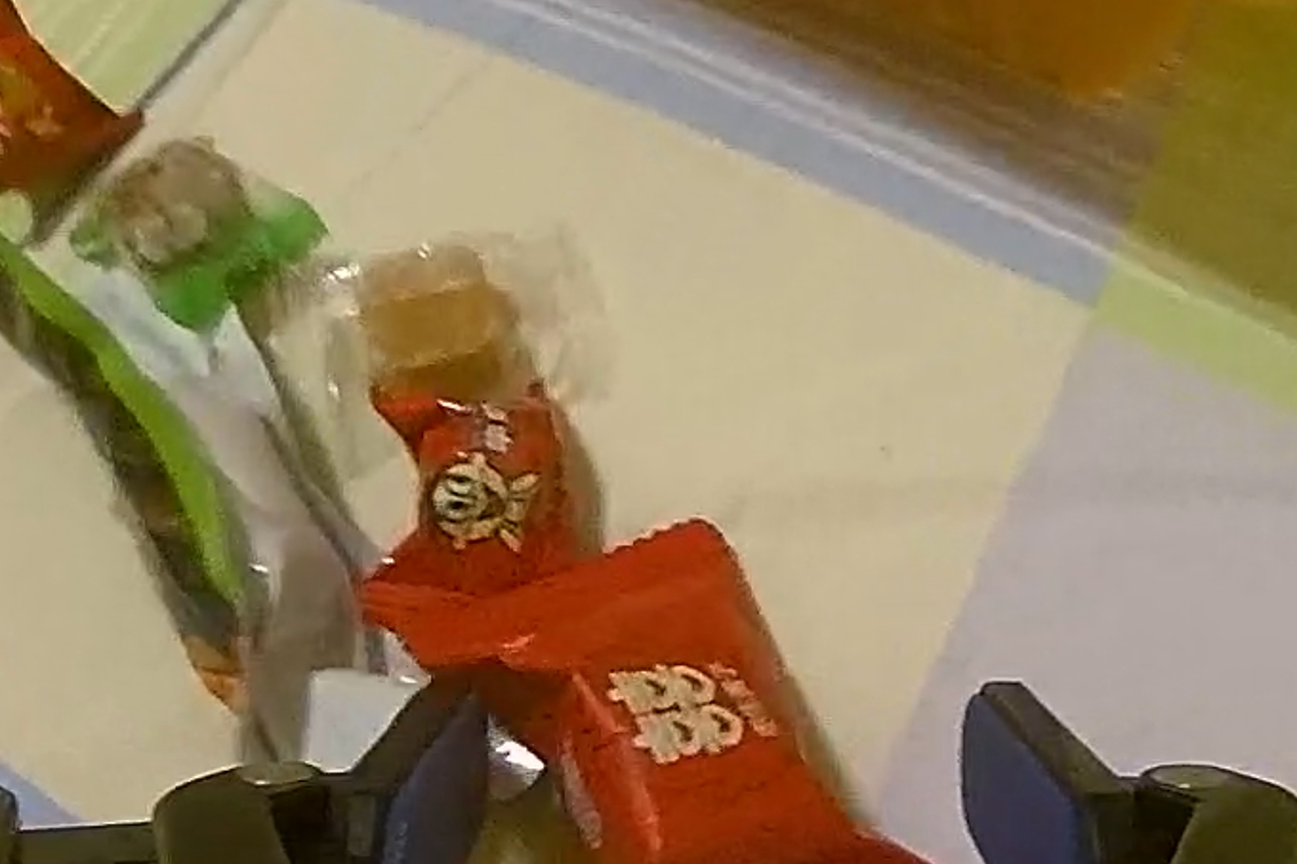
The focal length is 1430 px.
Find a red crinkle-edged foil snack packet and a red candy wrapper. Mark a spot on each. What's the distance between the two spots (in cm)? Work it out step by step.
Red crinkle-edged foil snack packet: at (634, 664), depth ≈ 16.7 cm
Red candy wrapper: at (496, 517), depth ≈ 18.8 cm
Difference across the image ≈ 2.5 cm
Depth difference = 18.8 - 16.7 = 2.1 cm
Total distance = √(difference across the image² + depth difference²) = √(2.5² + 2.1²) = 3.3 cm
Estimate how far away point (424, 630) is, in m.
0.177
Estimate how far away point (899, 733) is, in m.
0.189
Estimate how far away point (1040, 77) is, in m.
0.246
